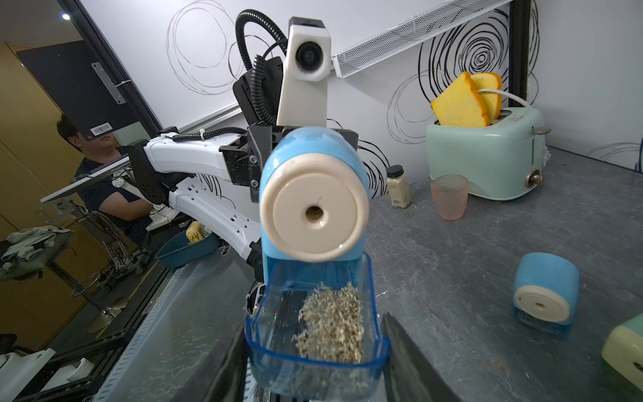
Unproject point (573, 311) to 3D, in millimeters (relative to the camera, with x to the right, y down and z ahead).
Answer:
(305, 122, 264)

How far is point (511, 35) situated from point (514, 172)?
39.9cm

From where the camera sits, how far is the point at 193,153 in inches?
14.01

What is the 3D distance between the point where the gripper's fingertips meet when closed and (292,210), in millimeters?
48

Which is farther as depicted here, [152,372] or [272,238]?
[152,372]

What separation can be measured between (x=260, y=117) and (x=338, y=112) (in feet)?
1.490

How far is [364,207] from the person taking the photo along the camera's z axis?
0.097 meters

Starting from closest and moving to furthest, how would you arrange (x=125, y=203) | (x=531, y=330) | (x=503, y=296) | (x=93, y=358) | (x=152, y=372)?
(x=531, y=330) → (x=503, y=296) → (x=152, y=372) → (x=93, y=358) → (x=125, y=203)

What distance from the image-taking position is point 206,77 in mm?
618

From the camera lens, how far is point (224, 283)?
2.136 feet

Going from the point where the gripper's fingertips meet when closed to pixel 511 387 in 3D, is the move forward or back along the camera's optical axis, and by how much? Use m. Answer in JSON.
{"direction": "forward", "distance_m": 0.178}

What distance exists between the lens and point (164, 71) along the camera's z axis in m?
0.608

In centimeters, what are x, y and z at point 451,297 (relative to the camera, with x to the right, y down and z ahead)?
(23.4, 15.6, 38.3)

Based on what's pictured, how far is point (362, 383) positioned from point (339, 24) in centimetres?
69.7

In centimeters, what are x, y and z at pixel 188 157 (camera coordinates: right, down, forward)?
(-20.6, -6.5, 36.5)

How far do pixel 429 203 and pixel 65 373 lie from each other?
1.040m

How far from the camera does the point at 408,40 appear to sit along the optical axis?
565 mm

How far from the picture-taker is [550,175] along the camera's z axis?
0.519 metres

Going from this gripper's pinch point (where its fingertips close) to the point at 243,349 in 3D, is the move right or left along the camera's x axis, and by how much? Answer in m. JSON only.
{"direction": "left", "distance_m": 0.025}

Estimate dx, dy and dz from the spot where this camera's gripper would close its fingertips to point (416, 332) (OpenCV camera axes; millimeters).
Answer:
(163, 148, 265)

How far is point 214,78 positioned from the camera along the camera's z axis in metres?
0.620

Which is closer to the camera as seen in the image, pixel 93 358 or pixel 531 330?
pixel 531 330

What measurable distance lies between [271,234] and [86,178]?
92.9 centimetres

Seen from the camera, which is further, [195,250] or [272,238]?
[195,250]

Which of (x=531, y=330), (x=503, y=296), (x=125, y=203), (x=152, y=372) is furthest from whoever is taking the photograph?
(x=125, y=203)

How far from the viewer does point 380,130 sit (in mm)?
707

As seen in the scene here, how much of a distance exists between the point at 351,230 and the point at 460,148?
1.762 feet
